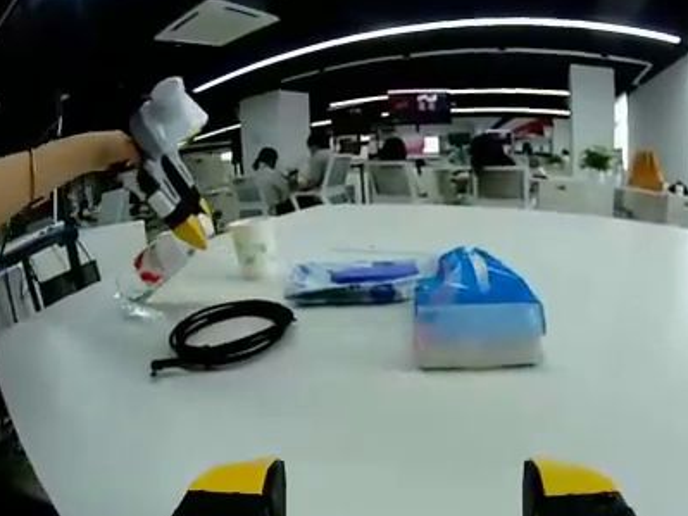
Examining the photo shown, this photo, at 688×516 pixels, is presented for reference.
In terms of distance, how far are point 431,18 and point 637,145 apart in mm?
3568

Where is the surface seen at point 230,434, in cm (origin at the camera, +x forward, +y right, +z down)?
(21.7, -8.0, 11.5)

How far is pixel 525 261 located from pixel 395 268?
0.773ft

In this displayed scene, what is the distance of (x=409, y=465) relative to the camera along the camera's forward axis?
6.96 inches

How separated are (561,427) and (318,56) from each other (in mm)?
5699

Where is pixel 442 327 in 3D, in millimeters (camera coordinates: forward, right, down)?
(266, 74, 52)

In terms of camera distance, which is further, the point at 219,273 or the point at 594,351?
the point at 219,273

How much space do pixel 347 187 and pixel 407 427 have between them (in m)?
3.207

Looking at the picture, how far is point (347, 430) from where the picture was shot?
0.213m

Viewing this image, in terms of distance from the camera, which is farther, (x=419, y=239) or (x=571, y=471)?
(x=419, y=239)

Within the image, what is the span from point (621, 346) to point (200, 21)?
14.653 ft

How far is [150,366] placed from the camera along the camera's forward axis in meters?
0.290

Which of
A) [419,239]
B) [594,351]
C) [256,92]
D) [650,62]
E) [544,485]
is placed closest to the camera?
[544,485]

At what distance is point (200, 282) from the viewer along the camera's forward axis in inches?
22.71

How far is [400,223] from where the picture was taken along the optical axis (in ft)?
2.979

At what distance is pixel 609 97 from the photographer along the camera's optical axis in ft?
13.461

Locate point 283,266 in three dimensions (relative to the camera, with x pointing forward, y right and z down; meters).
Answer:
(0.616, -0.103, 0.013)

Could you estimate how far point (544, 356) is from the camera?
0.874 ft

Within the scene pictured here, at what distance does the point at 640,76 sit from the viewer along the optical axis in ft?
12.286

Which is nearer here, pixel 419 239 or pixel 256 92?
pixel 419 239

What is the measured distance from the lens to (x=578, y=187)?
9.086 ft

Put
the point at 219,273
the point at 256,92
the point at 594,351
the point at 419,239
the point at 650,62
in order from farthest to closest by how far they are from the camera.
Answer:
the point at 256,92 → the point at 650,62 → the point at 419,239 → the point at 219,273 → the point at 594,351

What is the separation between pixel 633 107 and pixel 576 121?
3.914 ft
